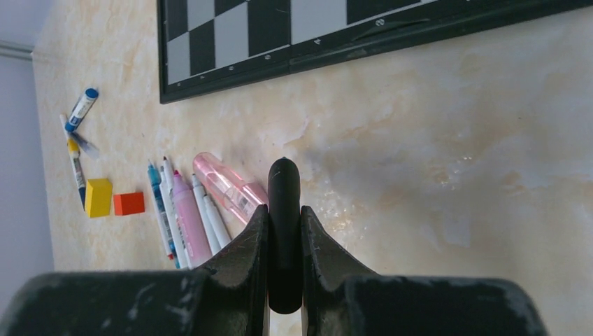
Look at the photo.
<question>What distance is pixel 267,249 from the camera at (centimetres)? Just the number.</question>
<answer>9.1</answer>
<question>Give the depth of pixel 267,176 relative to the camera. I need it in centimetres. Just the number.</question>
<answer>21.8</answer>
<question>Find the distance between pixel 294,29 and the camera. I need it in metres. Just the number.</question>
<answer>0.167</answer>
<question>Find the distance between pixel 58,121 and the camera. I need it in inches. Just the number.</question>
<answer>24.3</answer>
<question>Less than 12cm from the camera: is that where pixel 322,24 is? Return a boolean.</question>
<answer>False</answer>
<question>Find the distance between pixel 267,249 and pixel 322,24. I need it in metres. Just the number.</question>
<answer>0.120</answer>
